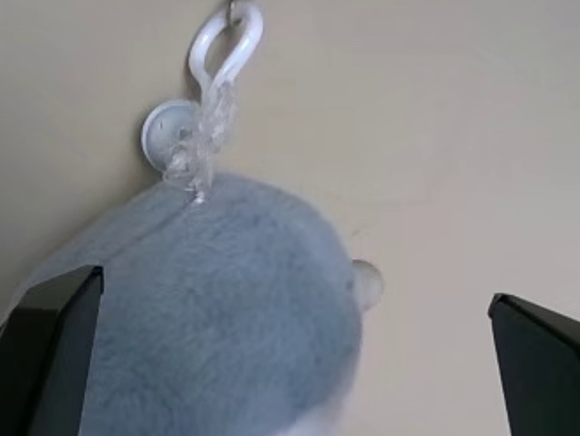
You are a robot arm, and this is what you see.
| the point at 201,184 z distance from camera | 0.203 metres. |
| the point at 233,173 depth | 0.218 metres. |
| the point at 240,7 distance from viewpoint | 0.216 metres. |
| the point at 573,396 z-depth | 0.099 metres. |
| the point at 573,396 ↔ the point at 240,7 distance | 0.156 metres. |
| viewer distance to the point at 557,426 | 0.103 metres. |
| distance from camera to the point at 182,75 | 0.217 metres. |
